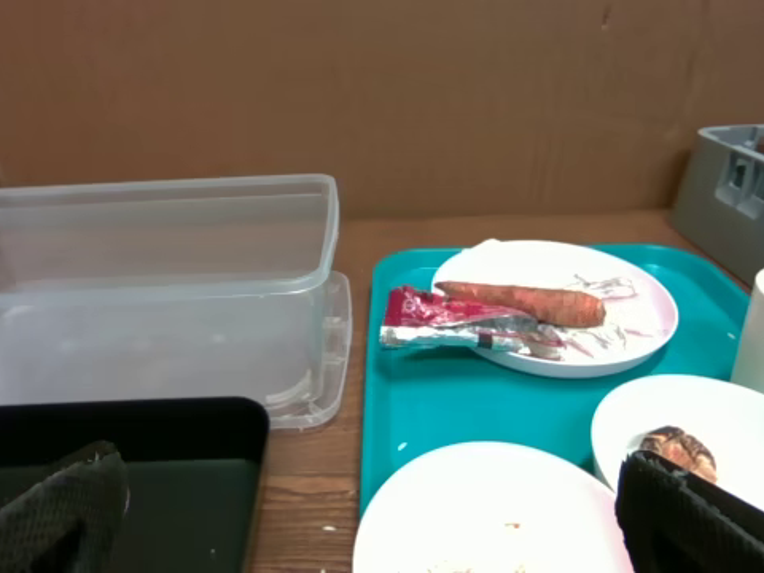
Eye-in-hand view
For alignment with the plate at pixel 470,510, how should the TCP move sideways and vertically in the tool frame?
In its own frame, the gripper should go toward the plate at pixel 470,510 by 1.8 inches to the right and 4.8 inches down.

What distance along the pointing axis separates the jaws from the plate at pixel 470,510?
Moving straight along its axis, the tool tip reaches the level of the plate at pixel 470,510 after 3.8 inches.

